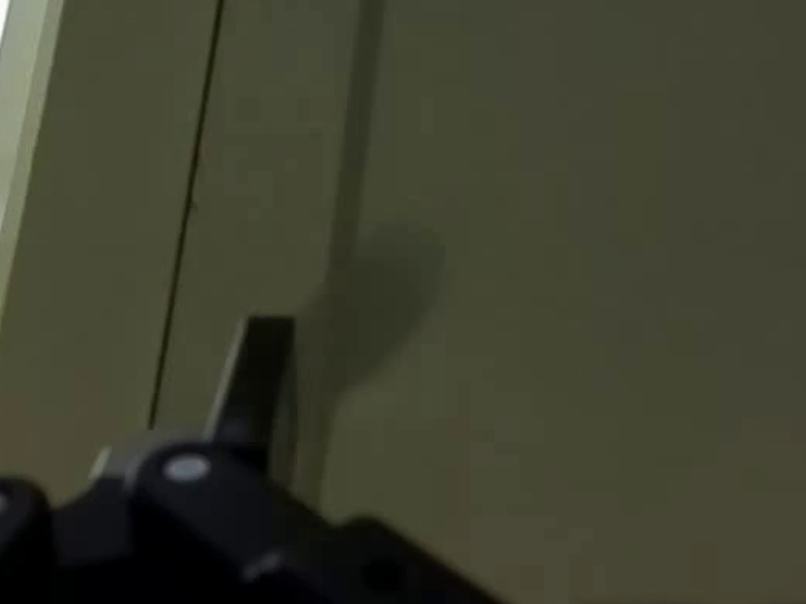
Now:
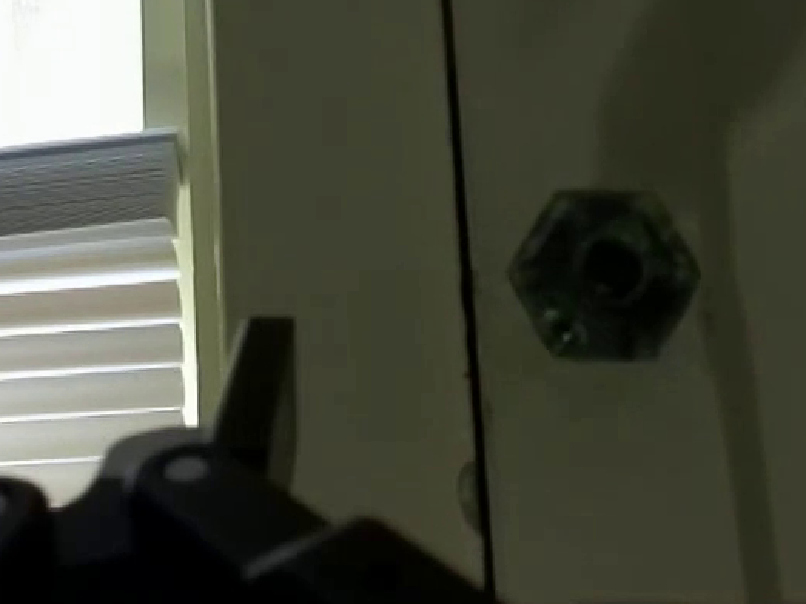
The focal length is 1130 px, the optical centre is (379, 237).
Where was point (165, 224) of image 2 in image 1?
out of view
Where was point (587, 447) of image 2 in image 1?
hidden
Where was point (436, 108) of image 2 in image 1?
[148, 343]
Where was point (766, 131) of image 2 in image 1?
[357, 402]
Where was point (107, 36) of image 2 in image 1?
out of view
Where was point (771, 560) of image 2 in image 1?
out of view
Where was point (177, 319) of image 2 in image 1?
out of view
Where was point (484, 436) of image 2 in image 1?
hidden
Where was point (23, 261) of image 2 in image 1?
out of view
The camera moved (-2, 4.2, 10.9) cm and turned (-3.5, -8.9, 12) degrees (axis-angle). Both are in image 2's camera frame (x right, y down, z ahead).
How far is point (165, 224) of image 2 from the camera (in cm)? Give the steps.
Match in image 1: out of view, so can't triangulate
Depth ≈ 54.8 cm
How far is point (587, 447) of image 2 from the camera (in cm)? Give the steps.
Match in image 1: hidden, so can't triangulate
Depth ≈ 20.0 cm
